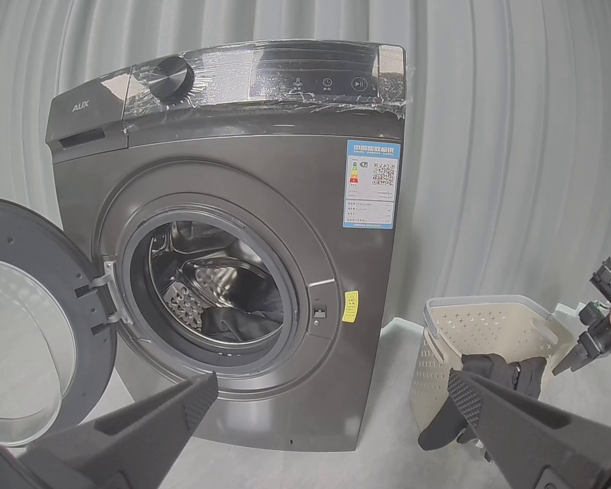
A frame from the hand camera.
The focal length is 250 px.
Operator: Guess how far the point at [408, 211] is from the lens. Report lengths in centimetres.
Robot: 88.3cm
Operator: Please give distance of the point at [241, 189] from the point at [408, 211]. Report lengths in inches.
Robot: 29.0in
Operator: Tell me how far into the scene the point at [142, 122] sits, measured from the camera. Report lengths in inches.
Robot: 11.4in
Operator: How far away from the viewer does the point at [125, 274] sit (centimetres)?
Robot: 38.5cm
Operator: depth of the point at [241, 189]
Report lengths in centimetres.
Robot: 32.4cm
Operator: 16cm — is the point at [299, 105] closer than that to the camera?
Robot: no
